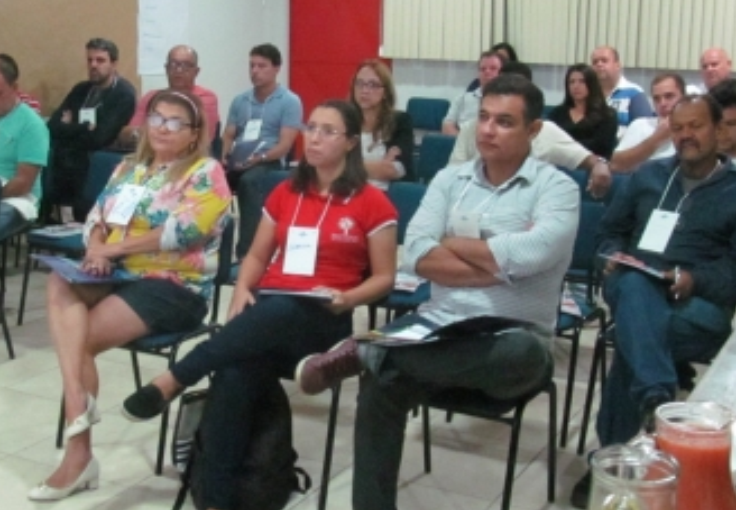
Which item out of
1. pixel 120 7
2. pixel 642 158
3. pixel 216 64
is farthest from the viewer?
pixel 216 64

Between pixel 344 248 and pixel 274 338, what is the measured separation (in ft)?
1.17

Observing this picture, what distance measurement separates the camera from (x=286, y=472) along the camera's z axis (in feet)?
10.0

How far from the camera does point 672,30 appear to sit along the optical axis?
7326mm

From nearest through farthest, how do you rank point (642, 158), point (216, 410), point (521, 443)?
point (216, 410), point (521, 443), point (642, 158)

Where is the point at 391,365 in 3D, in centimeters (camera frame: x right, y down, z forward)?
(6, 27, 266)

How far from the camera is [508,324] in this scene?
106 inches

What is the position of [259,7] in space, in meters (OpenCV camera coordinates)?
(-0.90, -2.05, 8.54)

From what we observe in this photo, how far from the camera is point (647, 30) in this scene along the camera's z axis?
7388 mm

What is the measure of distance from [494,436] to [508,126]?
1249 mm

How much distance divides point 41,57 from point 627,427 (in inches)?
177

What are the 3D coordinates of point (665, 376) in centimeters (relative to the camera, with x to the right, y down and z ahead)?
(79, 32, 296)

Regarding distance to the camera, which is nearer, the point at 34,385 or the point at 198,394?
the point at 198,394

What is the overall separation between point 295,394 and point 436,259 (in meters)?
1.25

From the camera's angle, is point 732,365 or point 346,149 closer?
point 732,365

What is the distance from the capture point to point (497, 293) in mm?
2922

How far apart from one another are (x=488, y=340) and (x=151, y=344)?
3.45 ft

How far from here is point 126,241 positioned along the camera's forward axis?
10.7ft

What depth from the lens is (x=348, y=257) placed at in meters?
3.05

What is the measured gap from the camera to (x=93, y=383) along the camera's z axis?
3156 mm

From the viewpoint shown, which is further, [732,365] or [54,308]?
[54,308]

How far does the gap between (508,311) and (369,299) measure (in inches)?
15.4

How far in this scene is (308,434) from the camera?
3601 mm
